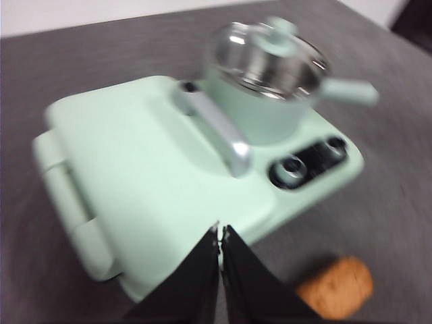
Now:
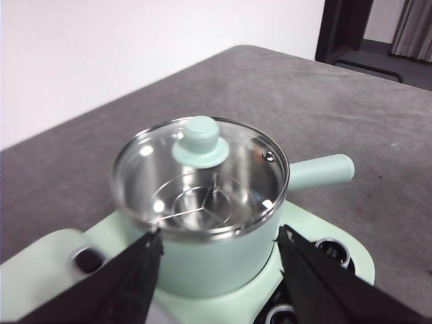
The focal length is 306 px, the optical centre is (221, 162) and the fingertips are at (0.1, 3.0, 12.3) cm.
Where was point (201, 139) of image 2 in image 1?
[279, 31]
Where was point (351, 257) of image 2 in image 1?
[347, 153]
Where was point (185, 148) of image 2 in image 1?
[263, 38]
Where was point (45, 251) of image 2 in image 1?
[151, 83]
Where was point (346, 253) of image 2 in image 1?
[344, 149]
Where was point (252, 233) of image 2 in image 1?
[289, 104]
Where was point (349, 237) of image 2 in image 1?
[351, 143]
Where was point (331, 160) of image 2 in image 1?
[360, 84]
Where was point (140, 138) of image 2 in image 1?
[233, 27]
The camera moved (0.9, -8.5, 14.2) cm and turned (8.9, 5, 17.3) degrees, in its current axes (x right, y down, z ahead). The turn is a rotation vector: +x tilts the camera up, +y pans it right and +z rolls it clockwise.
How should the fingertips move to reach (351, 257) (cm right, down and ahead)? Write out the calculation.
In image 1: (347, 153)
Lens distortion: small
With the camera's turn undone = (347, 153) rotated by (-8.9, -5, -17.3) degrees = (316, 167)
Disparity in y = 167 − 257 = -90 px
Pixels from centre = 167 − 162 = 5 px
Depth = (focal length × move down − pixels from centre × move ahead) / disparity = (306 × (-8.5) − 5 × 14.2) / (-90) = (-2601 − 71) / (-90) = -2672 / (-90) = 29.7 cm
Right of the camera = (x − centre x) × depth / focal length = (351 − 221) × 29.7 / 306 = 12.6 cm
Down from the camera = (y − centre y) × depth / focal length = (257 − 162) × 29.7 / 306 = 9.2 cm
From the fingertips = (right, down, depth) − fingertips = (12.6, 9.2, 29.7) − (0.1, 3.0, 12.3) = (12.5, 6.2, 17.4) cm
Between the fingers? no
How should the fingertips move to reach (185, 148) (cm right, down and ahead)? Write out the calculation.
In image 1: (263, 38)
Lens distortion: small
With the camera's turn undone = (263, 38) rotated by (-8.9, -5, -17.3) degrees = (205, 88)
Disparity in y = 88 − 148 = -60 px
Pixels from centre = 88 − 162 = -74 px
Depth = (focal length × move down − pixels from centre × move ahead) / disparity = (306 × (-8.5) − (-74) × 14.2) / (-60) = (-2601 − (-1050.8)) / (-60) = -1550.2 / (-60) = 25.8 cm
Right of the camera = (x − centre x) × depth / focal length = (185 − 221) × 25.8 / 306 = -3.0 cm
Down from the camera = (y − centre y) × depth / focal length = (148 − 162) × 25.8 / 306 = -1.2 cm
From the fingertips = (right, down, depth) − fingertips = (-3.0, -1.2, 25.8) − (0.1, 3.0, 12.3) = (-3.1, -4.2, 13.5) cm
Between the fingers? no
